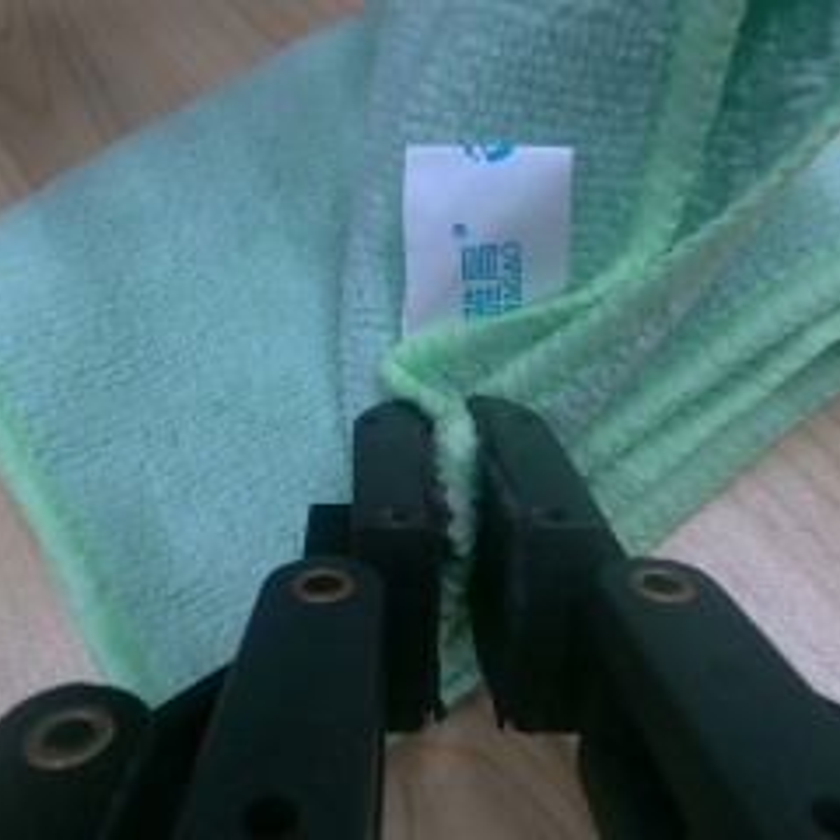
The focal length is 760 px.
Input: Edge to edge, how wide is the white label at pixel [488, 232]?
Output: Approx. 2.1 cm.
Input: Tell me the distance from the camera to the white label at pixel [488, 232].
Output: Approx. 9.8 cm.
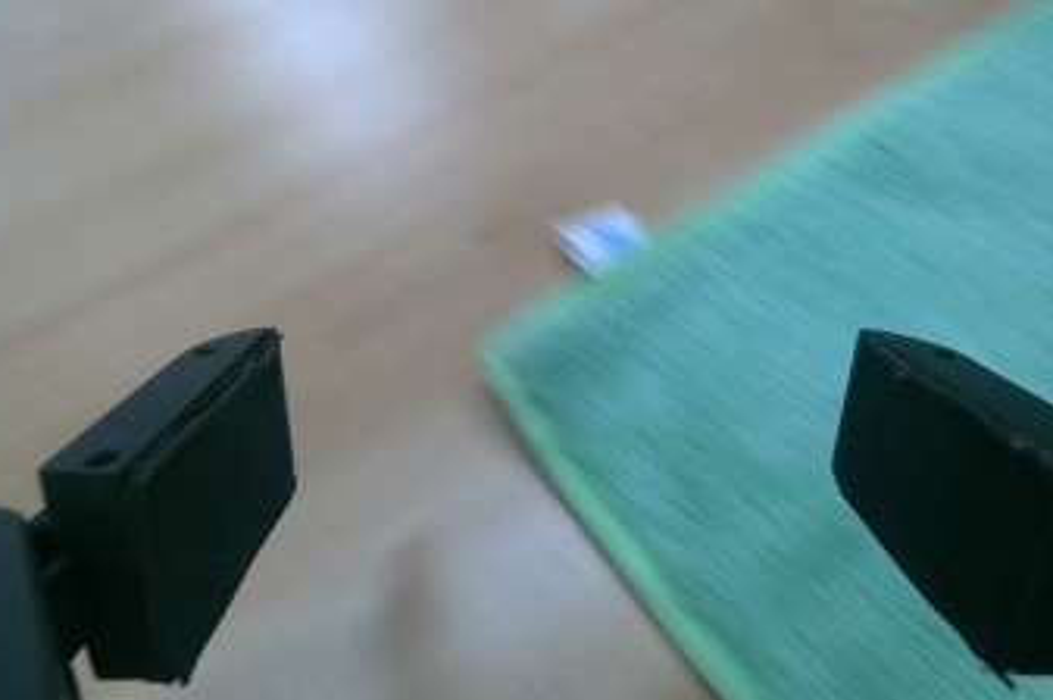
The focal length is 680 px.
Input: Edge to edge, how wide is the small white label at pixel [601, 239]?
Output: Approx. 2.2 cm.
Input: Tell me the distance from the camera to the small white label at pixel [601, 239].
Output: Approx. 17.6 cm.
